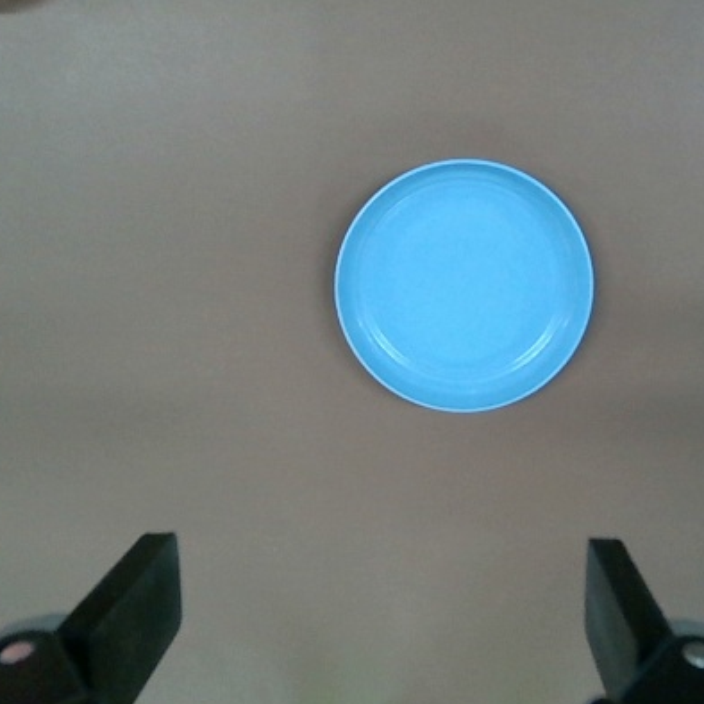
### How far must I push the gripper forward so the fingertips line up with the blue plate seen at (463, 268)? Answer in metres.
Something like 0.389 metres.

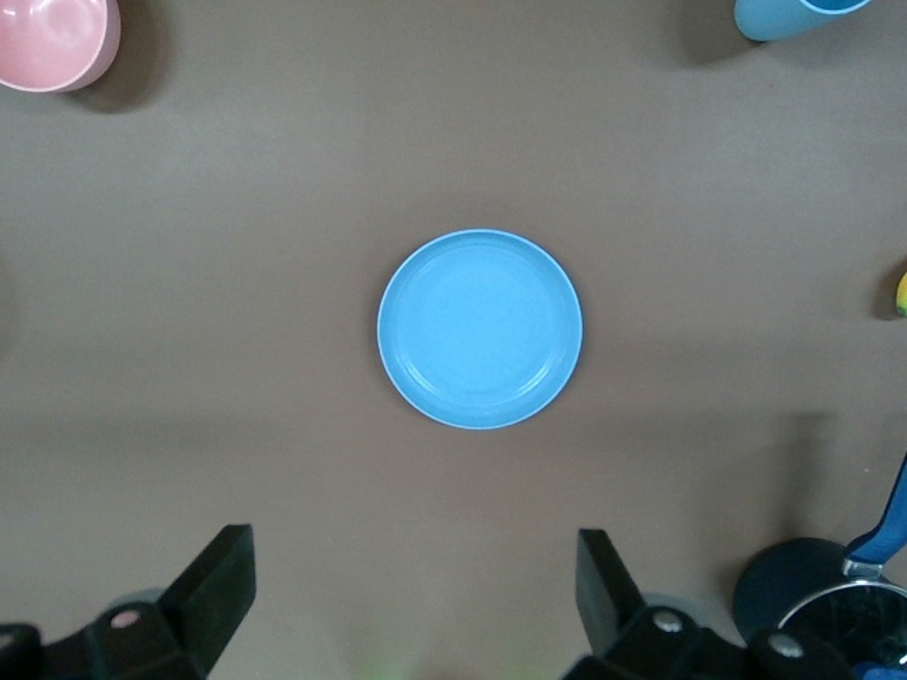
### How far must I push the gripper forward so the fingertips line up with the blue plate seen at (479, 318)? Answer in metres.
Something like 0.389 metres.

